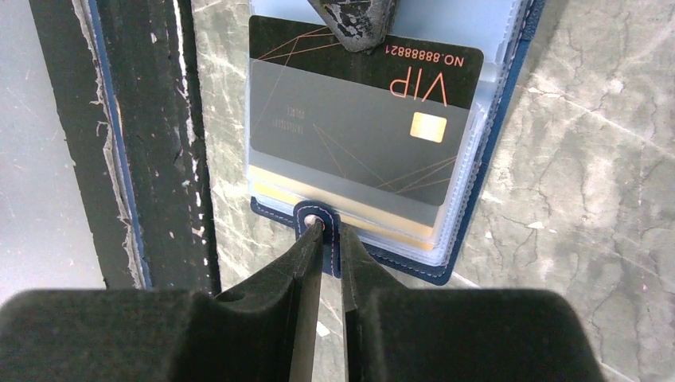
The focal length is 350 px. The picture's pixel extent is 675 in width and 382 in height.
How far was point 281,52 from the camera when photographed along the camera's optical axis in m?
0.13

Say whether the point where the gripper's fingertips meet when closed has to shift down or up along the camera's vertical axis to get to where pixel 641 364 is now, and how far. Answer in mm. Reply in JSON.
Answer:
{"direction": "down", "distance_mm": 47}

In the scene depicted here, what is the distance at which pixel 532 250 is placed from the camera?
13.2 cm

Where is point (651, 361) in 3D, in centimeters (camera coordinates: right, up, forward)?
(11.4, -6.4, 12.7)

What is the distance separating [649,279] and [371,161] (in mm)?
105

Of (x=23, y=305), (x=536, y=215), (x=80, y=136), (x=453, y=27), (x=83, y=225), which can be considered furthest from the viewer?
(x=83, y=225)

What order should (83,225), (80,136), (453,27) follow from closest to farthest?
(453,27) < (80,136) < (83,225)

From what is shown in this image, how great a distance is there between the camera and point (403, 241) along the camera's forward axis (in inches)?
5.37

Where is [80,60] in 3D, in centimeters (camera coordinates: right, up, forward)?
(-15.4, 7.6, 20.0)

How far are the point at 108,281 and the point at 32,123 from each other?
129mm

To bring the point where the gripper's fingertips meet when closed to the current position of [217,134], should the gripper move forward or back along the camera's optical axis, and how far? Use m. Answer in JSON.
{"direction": "forward", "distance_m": 0.032}

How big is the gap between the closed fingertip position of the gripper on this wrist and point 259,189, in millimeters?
39

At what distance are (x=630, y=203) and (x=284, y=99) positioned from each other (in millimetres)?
126

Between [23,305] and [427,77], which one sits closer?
[23,305]

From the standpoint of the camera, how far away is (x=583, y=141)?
0.374ft

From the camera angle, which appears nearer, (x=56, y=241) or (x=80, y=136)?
(x=80, y=136)

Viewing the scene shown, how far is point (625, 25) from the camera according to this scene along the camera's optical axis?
10.1 centimetres

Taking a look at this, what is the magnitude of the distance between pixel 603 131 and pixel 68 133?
0.30 m

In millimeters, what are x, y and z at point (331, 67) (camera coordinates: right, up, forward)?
(-4, 43, 121)

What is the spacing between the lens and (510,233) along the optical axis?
5.26 inches

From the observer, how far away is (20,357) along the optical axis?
0.03 m

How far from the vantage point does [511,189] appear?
129 millimetres

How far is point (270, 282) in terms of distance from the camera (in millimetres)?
83

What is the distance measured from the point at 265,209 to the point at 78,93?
0.491 feet

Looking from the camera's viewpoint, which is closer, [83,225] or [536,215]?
[536,215]

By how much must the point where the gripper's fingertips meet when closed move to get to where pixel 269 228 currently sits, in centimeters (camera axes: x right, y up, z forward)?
(-3.4, -0.3, 3.7)

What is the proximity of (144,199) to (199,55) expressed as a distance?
0.11 metres
